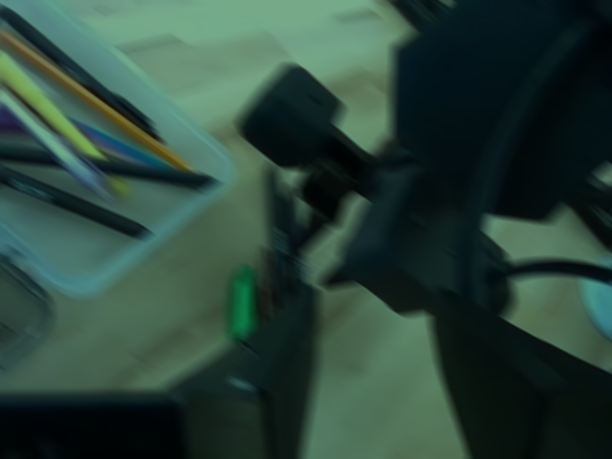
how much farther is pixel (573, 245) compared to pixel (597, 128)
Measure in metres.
0.38 m.

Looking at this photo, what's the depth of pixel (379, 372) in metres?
0.30 m.

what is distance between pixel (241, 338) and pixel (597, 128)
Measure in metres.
0.10 m.

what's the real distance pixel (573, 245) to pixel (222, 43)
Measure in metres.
0.45 m.

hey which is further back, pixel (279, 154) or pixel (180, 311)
Pixel (180, 311).

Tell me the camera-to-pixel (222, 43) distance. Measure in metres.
0.39 m.

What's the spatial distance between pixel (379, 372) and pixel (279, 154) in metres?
0.18 m.

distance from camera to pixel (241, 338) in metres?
0.08 m.

